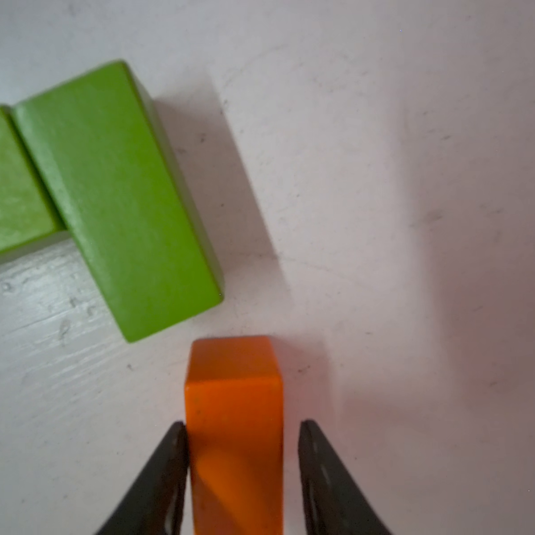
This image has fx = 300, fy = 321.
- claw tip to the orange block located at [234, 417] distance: 0.6 inches
